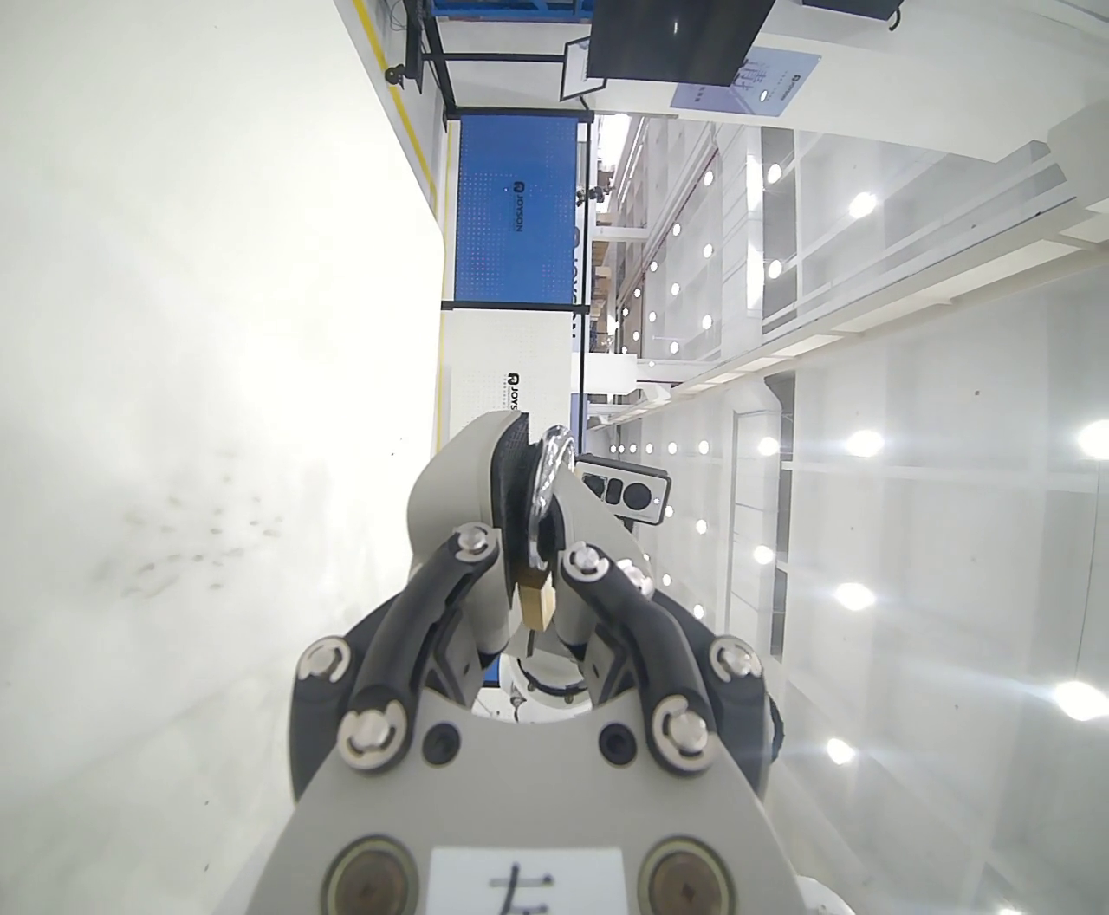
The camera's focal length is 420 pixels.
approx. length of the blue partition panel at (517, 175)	133.4 cm
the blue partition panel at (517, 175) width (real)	83.8 cm
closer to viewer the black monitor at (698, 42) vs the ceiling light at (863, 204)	the black monitor
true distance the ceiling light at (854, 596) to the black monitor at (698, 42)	486.7 cm
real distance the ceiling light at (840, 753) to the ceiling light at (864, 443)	329.9 cm
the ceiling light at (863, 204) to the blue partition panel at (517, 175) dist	348.1 cm
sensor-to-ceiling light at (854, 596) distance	417.7 cm
